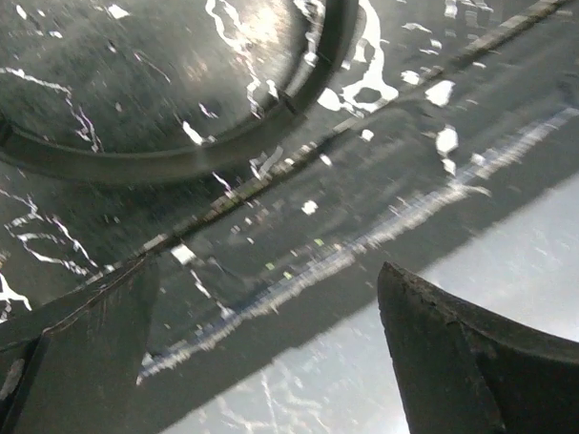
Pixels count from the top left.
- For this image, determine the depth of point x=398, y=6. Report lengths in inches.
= 7.7
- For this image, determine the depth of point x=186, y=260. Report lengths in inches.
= 9.0
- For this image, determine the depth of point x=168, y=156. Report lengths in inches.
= 7.7
